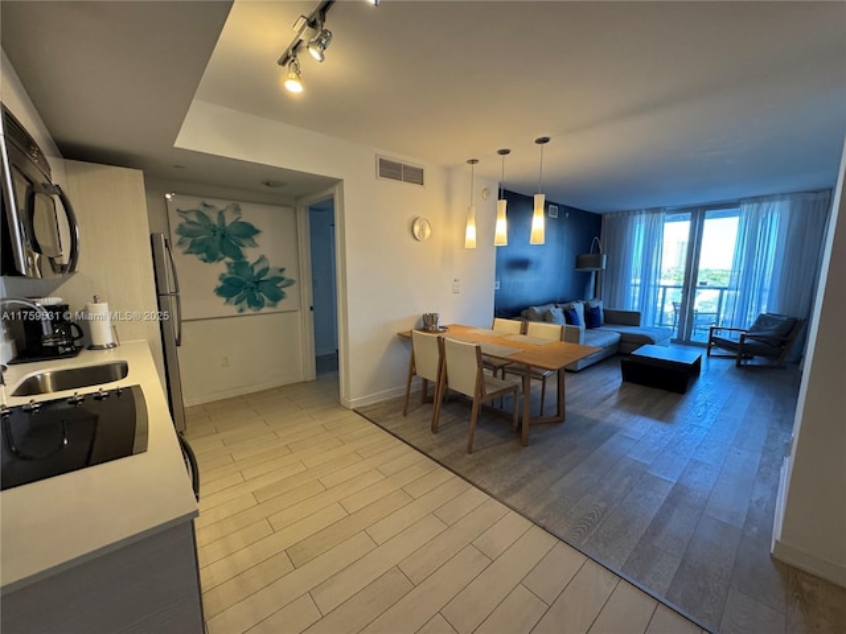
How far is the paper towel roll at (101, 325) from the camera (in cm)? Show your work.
Edge pixels: (97, 295), (103, 349)
Real span ~ 33.6 cm
Span in the image = sqrt((103 - 97)**2 + (349 - 295)**2) = 54 px
Focal length ~ 340 px
Depth = focal length * real span / span in the image = 340 * 33.6 / 54 = 211.6 cm
